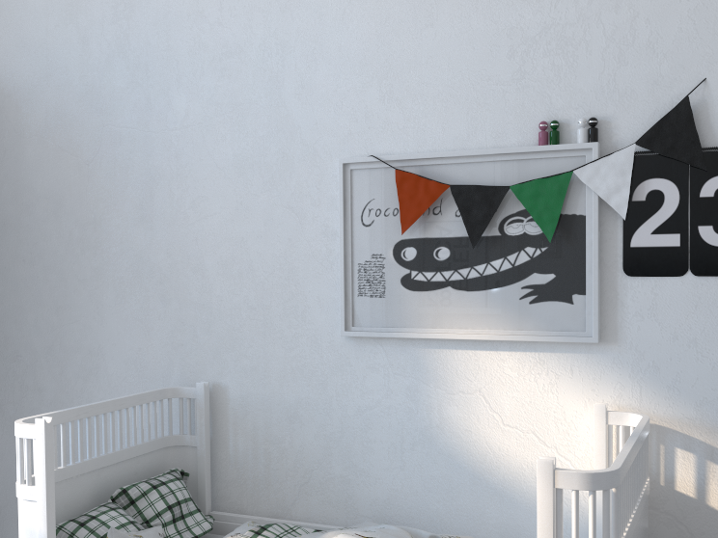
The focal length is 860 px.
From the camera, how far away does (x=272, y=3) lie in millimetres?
2489

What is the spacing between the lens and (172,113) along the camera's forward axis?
2.64 meters

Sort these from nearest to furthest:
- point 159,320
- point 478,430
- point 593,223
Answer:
1. point 593,223
2. point 478,430
3. point 159,320

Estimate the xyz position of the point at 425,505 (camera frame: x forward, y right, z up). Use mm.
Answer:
(2309, 180, -645)

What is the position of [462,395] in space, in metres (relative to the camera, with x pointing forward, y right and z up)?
(2.26, 0.28, -0.34)

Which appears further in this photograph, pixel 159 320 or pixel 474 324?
pixel 159 320

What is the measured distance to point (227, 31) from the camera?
100 inches

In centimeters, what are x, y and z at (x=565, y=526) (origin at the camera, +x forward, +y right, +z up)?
(215, 53, -66)

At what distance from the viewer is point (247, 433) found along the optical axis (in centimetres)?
254

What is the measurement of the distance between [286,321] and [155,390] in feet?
1.44

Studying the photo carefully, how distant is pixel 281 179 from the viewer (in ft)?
8.15

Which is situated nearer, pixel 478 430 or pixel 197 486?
pixel 478 430

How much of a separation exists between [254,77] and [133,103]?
438mm

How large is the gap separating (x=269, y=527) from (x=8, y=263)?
1.37 m

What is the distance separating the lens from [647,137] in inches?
80.3

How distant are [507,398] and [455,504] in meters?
0.33

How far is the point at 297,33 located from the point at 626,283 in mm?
1151

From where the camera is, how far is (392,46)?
234 centimetres

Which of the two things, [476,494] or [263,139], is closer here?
[476,494]

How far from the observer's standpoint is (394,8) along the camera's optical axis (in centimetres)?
233

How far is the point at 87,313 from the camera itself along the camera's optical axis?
9.12 feet

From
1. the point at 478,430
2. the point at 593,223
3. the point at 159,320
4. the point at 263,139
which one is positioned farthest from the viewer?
the point at 159,320

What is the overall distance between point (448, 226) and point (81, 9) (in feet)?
4.69
